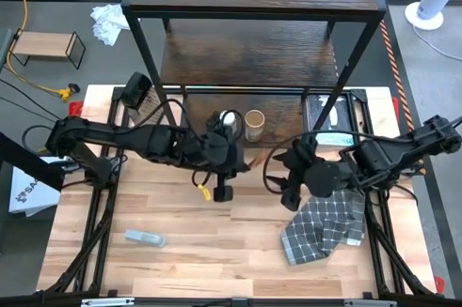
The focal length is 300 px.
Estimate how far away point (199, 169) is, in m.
0.664
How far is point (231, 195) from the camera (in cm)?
67.2
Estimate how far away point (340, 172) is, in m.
0.529
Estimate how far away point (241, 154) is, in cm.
66.0
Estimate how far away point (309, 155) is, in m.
0.634
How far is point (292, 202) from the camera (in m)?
0.634
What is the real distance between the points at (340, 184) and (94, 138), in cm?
48.7
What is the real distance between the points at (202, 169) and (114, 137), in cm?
19.7
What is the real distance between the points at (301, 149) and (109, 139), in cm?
39.5
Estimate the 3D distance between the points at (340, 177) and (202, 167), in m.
0.287
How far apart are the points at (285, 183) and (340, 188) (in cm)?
14.5
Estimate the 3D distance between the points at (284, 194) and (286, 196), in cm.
0.7
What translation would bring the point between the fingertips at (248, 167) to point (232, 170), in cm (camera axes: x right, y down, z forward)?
-4.1, 0.0, -6.3
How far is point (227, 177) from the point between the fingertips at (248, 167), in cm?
8.6
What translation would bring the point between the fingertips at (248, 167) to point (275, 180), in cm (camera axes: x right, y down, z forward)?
5.7, 2.3, -7.3
